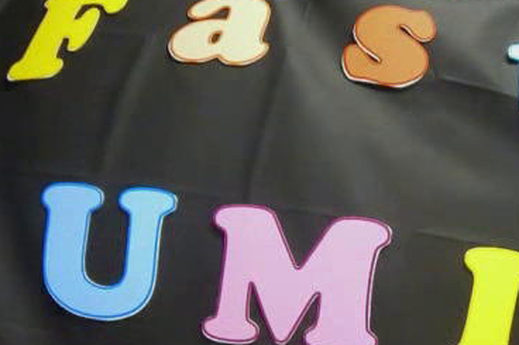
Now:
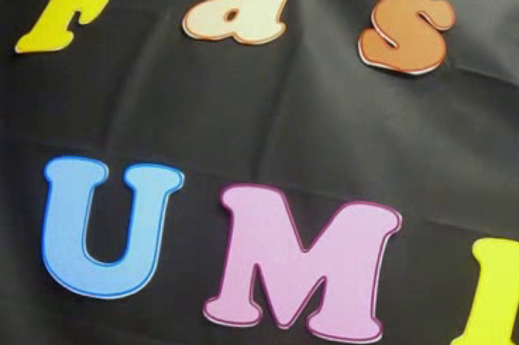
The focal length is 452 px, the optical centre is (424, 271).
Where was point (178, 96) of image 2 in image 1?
[168, 119]
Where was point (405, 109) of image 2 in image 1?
[391, 122]
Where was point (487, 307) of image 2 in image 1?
[482, 316]
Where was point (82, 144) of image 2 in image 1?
[77, 170]
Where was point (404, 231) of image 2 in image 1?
[395, 244]
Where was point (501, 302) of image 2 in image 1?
[496, 309]
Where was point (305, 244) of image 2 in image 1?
[298, 261]
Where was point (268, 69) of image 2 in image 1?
[254, 89]
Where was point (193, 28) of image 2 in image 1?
[179, 52]
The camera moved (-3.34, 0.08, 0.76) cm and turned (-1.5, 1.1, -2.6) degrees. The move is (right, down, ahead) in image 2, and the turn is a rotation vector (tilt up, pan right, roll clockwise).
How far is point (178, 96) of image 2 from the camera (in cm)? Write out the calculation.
Match in image 1: (168, 119)
Lens distortion: too large to triangulate
Estimated depth ≈ 82.1 cm
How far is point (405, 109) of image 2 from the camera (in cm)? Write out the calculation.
Match in image 1: (391, 122)
Lens distortion: too large to triangulate
Estimated depth ≈ 95.1 cm
